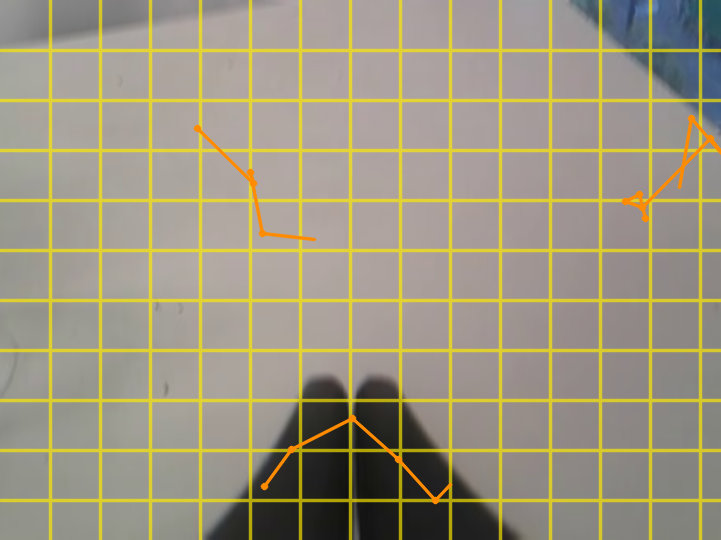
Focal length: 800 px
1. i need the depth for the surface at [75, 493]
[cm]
31.3 centimeters.
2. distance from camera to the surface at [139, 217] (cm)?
45.3 centimeters.
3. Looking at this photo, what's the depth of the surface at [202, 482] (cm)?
31.3 centimeters.
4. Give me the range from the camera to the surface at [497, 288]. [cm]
38.5 centimeters.
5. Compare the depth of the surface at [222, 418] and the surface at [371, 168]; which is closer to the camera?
The surface at [222, 418].
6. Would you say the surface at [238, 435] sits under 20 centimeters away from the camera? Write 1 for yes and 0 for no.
0
